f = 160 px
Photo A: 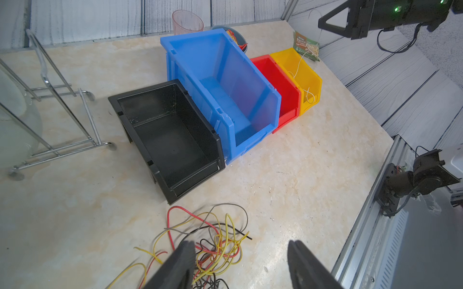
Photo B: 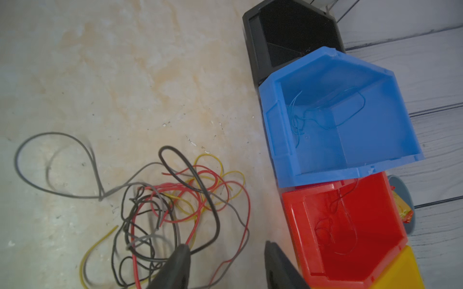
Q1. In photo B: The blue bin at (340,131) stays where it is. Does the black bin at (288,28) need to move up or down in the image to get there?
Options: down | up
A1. down

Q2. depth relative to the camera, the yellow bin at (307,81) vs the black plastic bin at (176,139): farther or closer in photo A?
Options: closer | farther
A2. farther

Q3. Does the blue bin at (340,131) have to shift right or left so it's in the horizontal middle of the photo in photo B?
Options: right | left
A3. left

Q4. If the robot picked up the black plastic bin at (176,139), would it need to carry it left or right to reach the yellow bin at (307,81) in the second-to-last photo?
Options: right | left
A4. right

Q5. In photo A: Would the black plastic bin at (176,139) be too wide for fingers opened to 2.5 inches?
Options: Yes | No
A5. Yes

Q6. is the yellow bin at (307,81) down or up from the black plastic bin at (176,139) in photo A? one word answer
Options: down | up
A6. up

